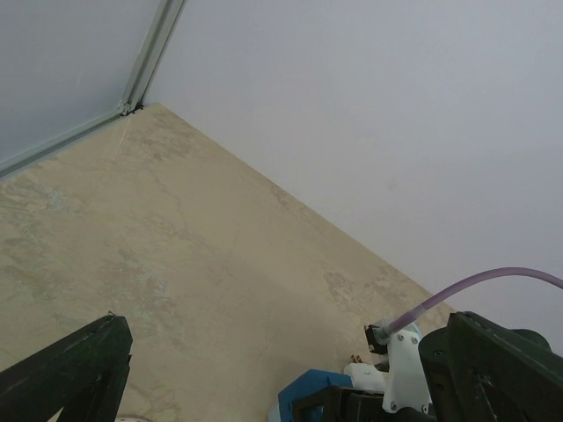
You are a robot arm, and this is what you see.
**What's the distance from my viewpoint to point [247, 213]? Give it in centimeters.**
Its depth is about 61.2 centimeters.

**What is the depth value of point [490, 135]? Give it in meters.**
Its depth is about 0.610 meters.

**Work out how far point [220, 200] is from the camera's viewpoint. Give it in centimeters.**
The depth is 59.1 centimeters.

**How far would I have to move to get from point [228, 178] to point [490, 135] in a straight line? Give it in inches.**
The distance is about 19.0 inches.

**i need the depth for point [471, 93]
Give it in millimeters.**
580 millimeters.

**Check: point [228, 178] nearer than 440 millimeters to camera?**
No

